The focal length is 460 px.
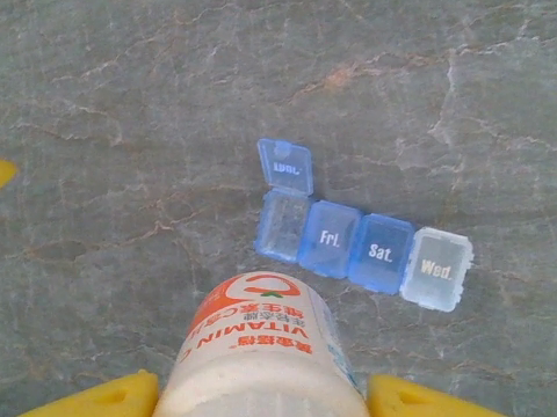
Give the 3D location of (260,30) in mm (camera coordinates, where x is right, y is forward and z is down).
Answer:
(-11, 279, -108)

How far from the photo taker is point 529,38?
23.4cm

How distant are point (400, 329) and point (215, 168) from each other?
15.2cm

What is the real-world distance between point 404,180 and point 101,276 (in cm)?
22.5

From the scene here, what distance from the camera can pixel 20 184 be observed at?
1.148 ft

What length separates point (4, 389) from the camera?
1.226 ft

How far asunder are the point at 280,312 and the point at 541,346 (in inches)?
8.03

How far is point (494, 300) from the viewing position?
9.71 inches

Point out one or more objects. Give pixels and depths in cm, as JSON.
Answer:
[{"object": "orange-and-white bottle", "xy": [260, 349], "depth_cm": 8.4}, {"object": "containers", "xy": [370, 249], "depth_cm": 24.3}]

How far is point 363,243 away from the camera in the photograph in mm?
244

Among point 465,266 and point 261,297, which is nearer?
point 261,297

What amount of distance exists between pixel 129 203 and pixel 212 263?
7.6 centimetres

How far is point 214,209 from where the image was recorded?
297 mm

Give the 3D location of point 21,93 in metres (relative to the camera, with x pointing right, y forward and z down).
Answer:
(-0.197, 0.343, -0.088)

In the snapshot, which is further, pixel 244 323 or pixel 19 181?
pixel 19 181

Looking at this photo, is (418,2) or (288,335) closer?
(288,335)

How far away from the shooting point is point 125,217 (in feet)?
1.050

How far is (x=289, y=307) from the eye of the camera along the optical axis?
0.344 ft
